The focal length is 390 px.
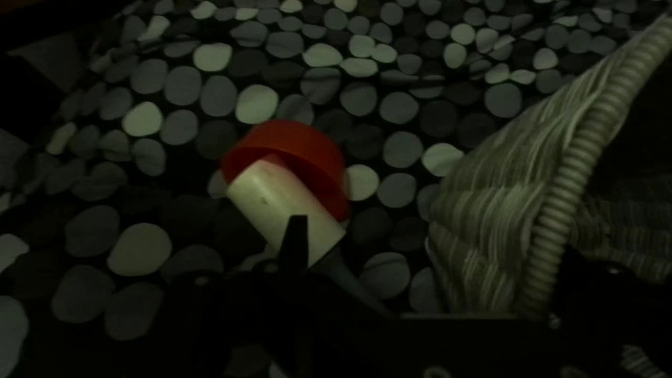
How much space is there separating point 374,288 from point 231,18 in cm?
34.6

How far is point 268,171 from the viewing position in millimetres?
334

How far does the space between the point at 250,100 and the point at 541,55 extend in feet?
1.116

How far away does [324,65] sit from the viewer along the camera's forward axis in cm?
42.9

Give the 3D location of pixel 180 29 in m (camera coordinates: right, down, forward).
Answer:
(-0.180, -0.184, 0.440)

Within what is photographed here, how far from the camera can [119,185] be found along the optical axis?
38.4cm

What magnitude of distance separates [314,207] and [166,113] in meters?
0.198

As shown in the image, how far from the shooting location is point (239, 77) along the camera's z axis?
41.9cm

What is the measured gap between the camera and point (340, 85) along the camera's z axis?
42.5 centimetres

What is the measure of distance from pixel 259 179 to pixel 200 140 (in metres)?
0.109

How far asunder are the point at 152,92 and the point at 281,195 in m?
0.203

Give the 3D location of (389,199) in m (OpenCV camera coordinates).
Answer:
(0.053, 0.009, 0.396)

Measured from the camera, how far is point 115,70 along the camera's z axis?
0.422 metres

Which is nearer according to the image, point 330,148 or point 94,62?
point 330,148

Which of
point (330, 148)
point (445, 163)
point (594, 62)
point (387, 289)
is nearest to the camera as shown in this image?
point (330, 148)

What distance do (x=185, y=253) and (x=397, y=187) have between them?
217mm

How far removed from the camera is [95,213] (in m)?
0.374

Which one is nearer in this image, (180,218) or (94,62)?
(180,218)

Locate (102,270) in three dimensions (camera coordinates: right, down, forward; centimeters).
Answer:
(-21.8, 7.4, 35.6)

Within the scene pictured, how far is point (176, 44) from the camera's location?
0.433 meters

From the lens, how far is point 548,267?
0.134 meters

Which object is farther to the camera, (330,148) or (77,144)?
(77,144)

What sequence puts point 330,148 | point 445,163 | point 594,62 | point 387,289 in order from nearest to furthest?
1. point 330,148
2. point 387,289
3. point 445,163
4. point 594,62
